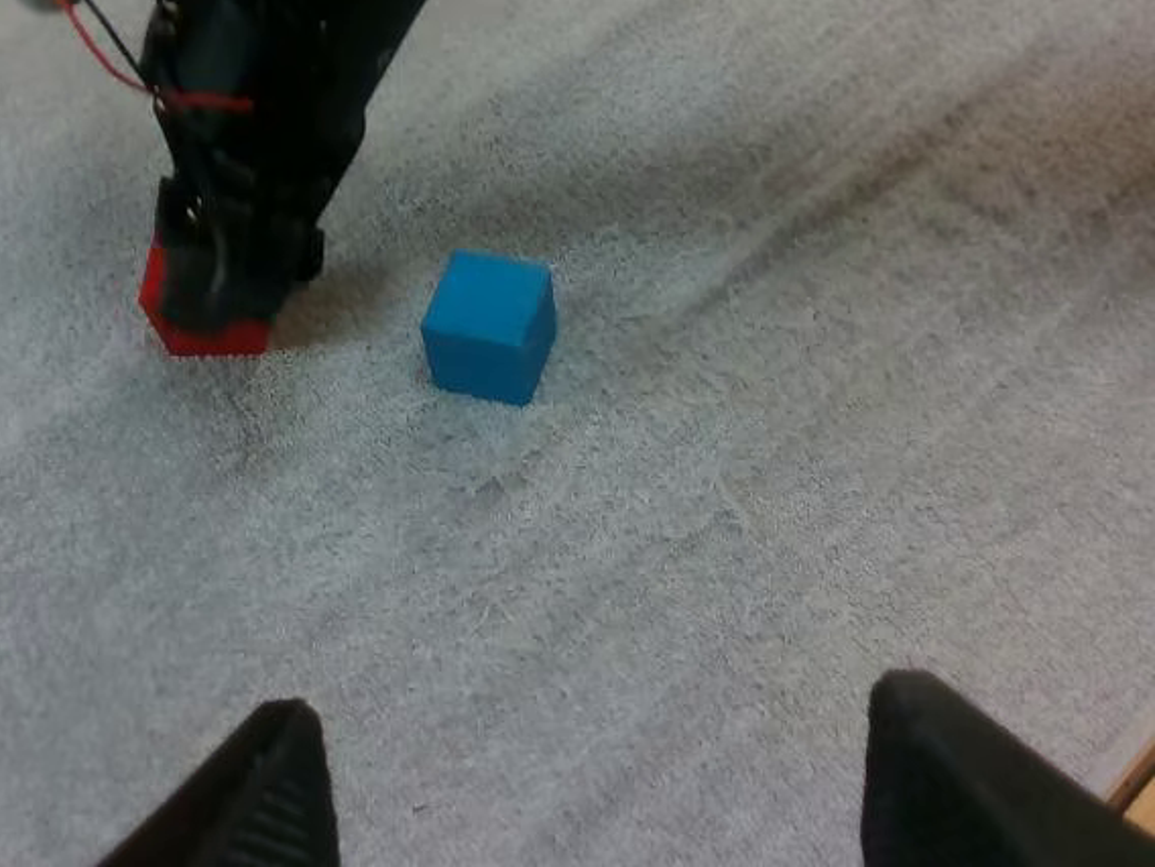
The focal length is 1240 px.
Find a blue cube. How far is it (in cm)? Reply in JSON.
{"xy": [493, 322], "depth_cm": 44.4}
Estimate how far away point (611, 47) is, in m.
0.587
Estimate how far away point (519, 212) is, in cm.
53.3
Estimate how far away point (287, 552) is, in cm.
44.8
